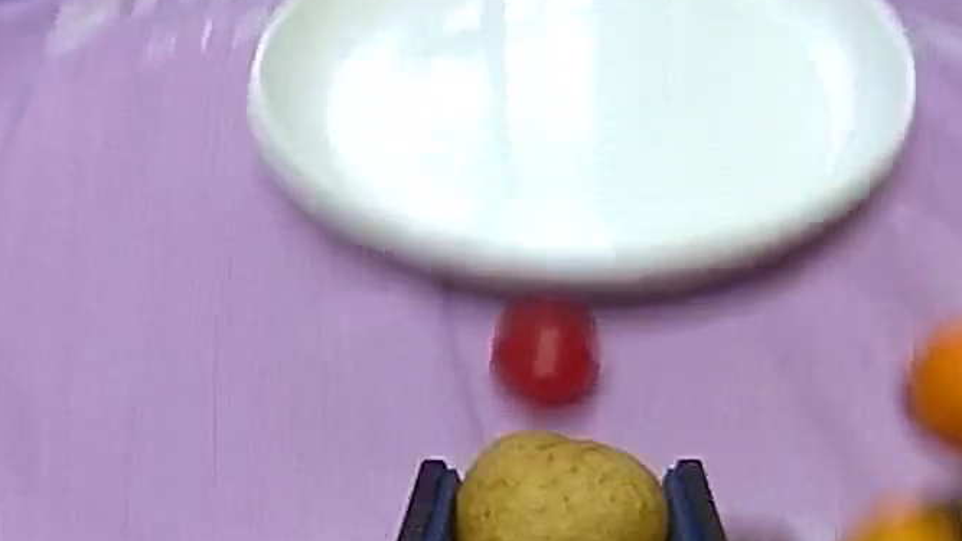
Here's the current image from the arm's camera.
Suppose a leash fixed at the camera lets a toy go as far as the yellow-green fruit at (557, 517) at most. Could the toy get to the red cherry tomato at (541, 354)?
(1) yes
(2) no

2

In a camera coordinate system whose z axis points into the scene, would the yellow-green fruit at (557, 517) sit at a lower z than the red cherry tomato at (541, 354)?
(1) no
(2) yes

2

